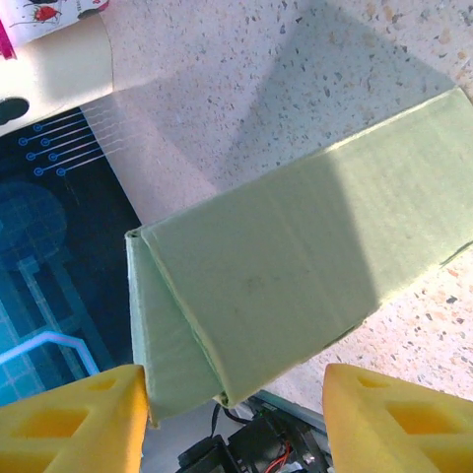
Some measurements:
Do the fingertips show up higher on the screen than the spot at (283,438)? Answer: Yes.
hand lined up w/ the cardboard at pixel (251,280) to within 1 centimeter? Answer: No.
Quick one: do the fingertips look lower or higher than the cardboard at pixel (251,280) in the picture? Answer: Lower.
